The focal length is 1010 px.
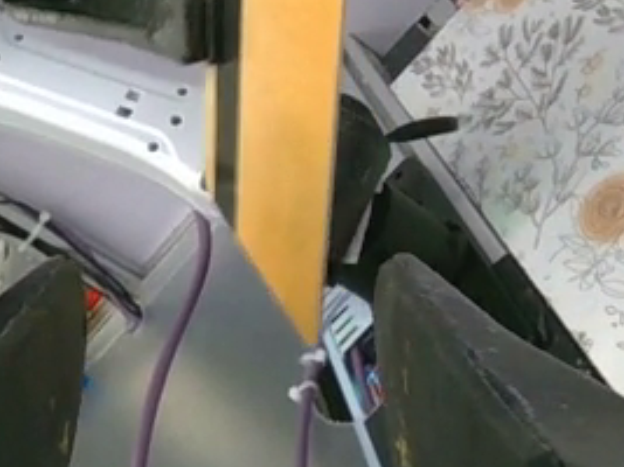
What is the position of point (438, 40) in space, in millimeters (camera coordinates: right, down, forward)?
(90, -140, 729)

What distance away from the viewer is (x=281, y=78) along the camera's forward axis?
0.152 metres

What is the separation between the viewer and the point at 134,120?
0.514 meters

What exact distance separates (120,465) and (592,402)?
0.710 m

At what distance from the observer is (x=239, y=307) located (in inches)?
29.48

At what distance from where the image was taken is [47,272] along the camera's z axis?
0.436 feet

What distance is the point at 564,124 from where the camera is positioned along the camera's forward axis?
1.904ft

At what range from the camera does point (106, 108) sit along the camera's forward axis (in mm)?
518

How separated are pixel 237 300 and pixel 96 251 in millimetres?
190

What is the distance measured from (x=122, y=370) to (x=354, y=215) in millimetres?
380

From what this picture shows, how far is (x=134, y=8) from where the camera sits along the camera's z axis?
185mm

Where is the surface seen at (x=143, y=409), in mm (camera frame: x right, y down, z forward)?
(-131, 135, 783)

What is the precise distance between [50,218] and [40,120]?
33.6cm

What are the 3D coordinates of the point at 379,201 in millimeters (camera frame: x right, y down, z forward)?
(36, -18, 554)

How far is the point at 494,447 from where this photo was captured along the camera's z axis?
0.083m

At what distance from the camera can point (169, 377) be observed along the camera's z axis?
30.54 inches

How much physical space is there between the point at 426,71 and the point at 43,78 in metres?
0.294
